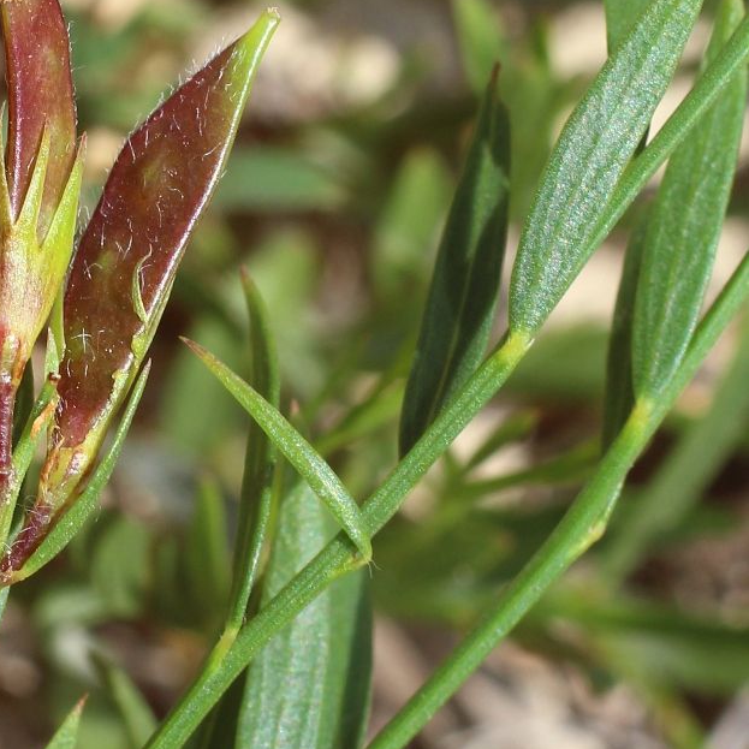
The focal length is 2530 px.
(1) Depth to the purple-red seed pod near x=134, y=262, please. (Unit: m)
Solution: approx. 0.075 m
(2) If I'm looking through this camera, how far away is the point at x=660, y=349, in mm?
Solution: approx. 86 mm
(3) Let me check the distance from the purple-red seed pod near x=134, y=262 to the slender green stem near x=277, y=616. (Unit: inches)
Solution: approx. 0.5 in
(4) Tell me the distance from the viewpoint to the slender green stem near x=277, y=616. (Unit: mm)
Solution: approx. 81 mm
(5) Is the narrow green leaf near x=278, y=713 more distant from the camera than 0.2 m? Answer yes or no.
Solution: no
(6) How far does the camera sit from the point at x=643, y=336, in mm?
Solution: approx. 86 mm
